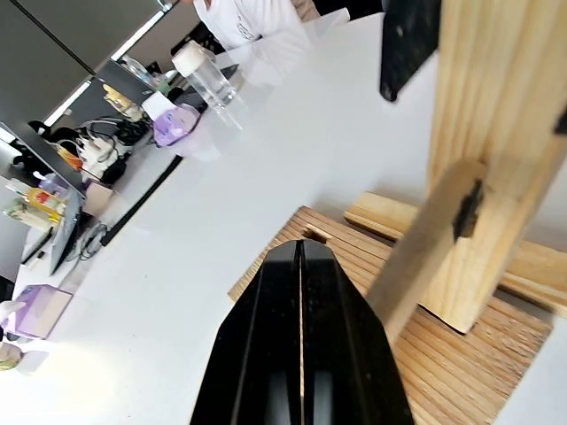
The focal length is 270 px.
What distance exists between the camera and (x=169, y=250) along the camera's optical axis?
0.463 m

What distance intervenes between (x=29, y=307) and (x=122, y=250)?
193 millimetres

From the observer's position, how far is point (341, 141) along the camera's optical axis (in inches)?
14.66

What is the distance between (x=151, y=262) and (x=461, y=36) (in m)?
0.508

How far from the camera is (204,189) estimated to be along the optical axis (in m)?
0.521

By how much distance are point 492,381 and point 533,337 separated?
0.034 m

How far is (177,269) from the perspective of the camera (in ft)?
1.364

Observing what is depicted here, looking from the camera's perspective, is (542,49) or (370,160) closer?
(542,49)

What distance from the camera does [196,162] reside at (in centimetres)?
62.0

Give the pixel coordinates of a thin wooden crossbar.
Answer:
(425, 239)

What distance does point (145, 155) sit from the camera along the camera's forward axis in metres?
0.887

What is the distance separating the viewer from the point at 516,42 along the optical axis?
0.067 meters

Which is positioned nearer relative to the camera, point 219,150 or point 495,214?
point 495,214

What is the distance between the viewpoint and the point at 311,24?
2.393 feet

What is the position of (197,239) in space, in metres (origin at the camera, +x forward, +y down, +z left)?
(0.435, 0.016, 0.155)

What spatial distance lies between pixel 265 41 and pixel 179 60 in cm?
37.6

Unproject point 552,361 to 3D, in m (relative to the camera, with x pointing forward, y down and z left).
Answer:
(0.152, 0.076, -0.150)
